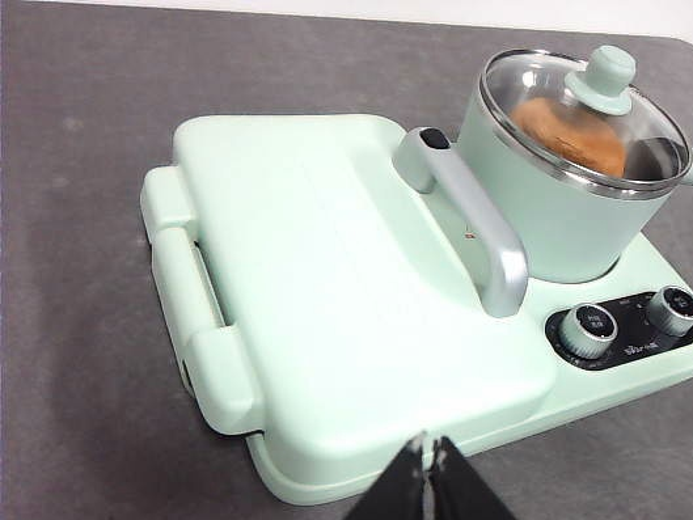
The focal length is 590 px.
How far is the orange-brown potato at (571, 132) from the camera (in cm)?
41.9
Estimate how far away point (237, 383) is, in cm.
28.1
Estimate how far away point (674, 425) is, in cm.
45.1
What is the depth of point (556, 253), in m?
0.41
